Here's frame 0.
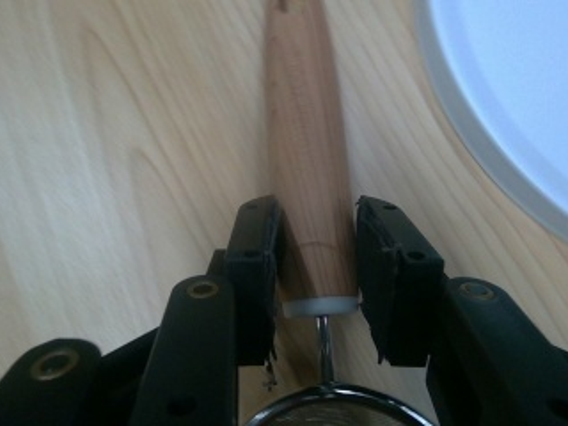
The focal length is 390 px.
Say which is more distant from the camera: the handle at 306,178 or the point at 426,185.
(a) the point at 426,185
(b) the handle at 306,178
a
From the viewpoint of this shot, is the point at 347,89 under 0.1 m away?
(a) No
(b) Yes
a
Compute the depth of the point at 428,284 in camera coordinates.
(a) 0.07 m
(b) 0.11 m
a
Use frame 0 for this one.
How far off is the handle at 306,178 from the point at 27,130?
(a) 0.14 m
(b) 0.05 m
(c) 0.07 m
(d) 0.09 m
d
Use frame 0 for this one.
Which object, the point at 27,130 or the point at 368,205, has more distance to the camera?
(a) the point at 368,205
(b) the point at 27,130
b
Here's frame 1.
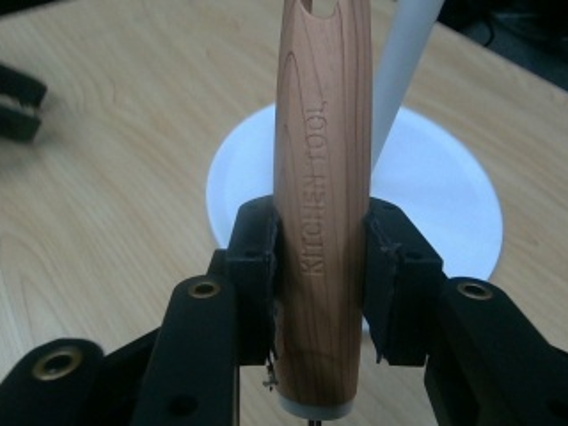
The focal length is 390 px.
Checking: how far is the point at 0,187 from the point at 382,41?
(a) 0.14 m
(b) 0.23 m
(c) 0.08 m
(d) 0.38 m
d
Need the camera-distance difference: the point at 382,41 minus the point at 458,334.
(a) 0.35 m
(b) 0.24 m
a
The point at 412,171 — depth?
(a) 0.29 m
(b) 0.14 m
a
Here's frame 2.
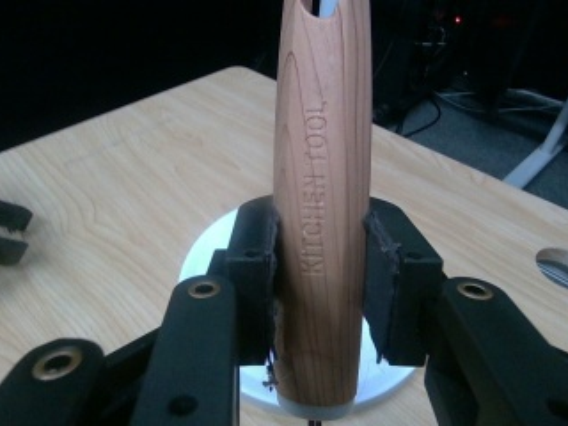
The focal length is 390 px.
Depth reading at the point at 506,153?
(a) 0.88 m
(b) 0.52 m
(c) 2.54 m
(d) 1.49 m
d
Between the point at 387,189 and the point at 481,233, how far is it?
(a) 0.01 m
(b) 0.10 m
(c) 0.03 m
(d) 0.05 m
b
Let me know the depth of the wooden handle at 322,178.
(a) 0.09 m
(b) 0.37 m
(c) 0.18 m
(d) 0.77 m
a
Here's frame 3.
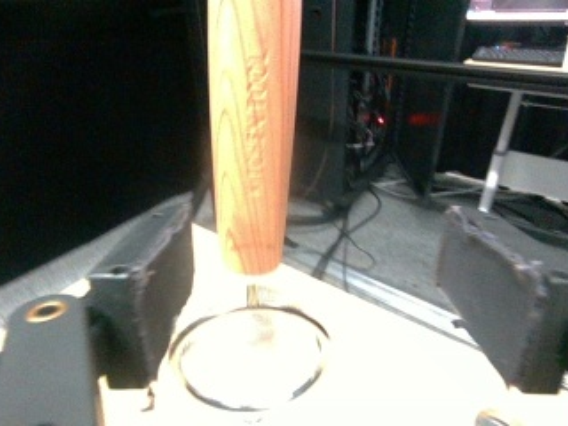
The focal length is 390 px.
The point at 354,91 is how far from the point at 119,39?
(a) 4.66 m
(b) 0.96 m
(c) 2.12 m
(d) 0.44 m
b
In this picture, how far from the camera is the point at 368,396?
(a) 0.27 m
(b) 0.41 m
b
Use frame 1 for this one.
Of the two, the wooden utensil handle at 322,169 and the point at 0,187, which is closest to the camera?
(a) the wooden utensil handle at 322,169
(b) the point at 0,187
a
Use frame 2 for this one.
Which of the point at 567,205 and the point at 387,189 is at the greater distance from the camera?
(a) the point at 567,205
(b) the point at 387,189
a
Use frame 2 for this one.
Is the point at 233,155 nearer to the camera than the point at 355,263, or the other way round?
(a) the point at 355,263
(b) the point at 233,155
a
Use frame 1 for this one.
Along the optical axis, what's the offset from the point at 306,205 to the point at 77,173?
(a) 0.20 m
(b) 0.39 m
a
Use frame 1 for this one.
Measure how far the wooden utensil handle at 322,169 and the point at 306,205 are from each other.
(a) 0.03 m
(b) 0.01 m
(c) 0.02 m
b
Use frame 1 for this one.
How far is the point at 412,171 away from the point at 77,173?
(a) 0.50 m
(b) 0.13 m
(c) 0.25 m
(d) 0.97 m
c
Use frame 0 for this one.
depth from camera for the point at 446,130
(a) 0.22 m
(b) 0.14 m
b
